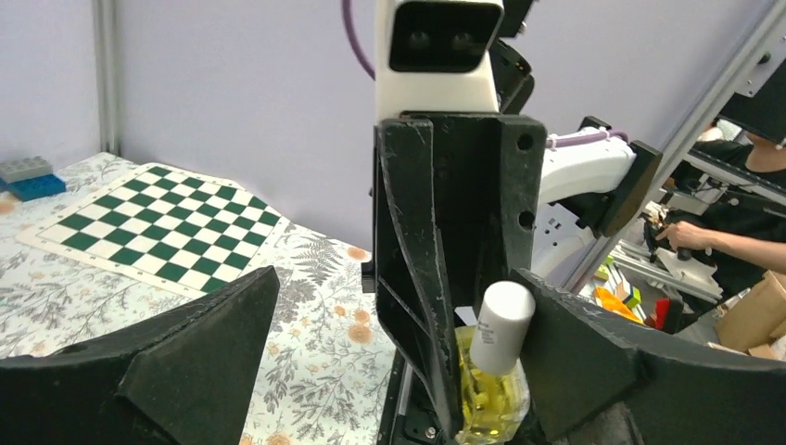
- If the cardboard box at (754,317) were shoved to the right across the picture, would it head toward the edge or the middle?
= the edge
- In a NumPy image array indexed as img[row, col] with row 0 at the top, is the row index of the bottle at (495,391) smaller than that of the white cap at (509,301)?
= no
